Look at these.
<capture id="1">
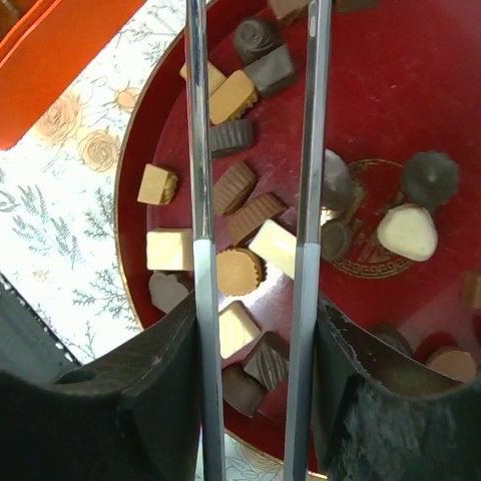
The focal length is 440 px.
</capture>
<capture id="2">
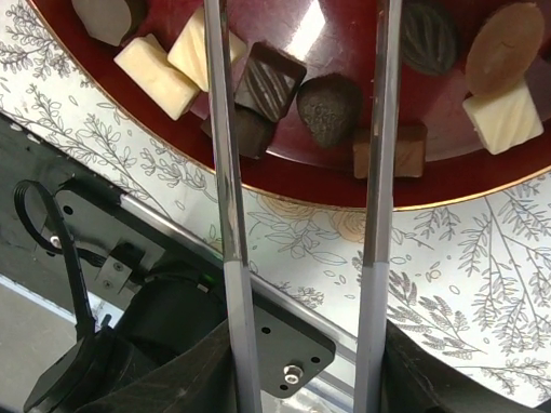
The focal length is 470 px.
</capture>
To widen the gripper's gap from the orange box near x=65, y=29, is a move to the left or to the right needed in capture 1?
Right

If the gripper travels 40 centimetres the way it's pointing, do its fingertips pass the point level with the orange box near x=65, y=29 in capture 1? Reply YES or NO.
YES

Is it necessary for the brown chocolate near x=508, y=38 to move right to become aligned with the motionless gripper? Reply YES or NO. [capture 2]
NO

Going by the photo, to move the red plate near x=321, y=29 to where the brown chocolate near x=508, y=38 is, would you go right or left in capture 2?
Right

